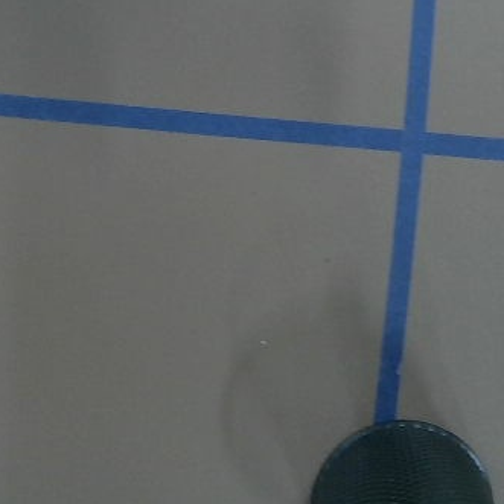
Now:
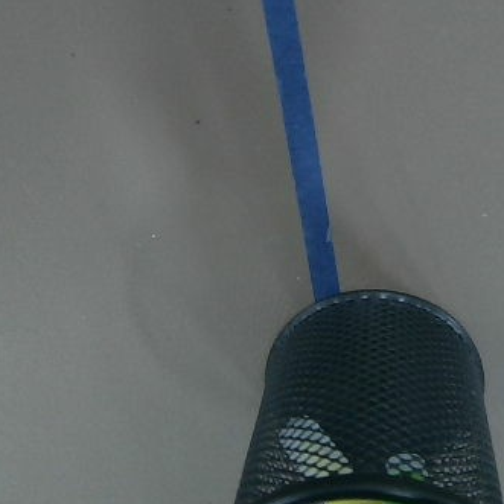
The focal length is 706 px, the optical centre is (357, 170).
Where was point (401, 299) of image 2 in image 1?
[443, 434]
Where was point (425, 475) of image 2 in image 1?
out of view
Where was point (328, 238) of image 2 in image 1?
[398, 371]
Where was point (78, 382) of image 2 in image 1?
[153, 461]
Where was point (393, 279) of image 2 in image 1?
[440, 417]
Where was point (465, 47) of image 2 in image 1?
out of view
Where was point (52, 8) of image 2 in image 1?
[251, 158]
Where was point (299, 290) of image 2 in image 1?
[363, 411]
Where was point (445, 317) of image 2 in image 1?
[474, 456]
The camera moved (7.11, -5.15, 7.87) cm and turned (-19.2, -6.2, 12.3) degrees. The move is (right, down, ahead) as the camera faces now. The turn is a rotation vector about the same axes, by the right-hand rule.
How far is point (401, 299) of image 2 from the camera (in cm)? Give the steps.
In image 1: (443, 434)
Lens distortion: small
Without the rotation = (443, 434) rotated by (19.2, 6.2, -12.3) degrees = (542, 159)
Parallax in x = 542 - 401 = 141 px
Pixels from centre = 542 - 357 = 185 px
Depth = (focal length * move right - pixels from centre * move ahead) / parallax = (706 * 7.11 - 185 * 7.87) / 141 = (5019.66 - 1455.95) / 141 = 3563.71 / 141 = 25.3 cm
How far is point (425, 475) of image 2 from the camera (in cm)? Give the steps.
In image 1: out of view, so can't triangulate
Depth: about 18.6 cm
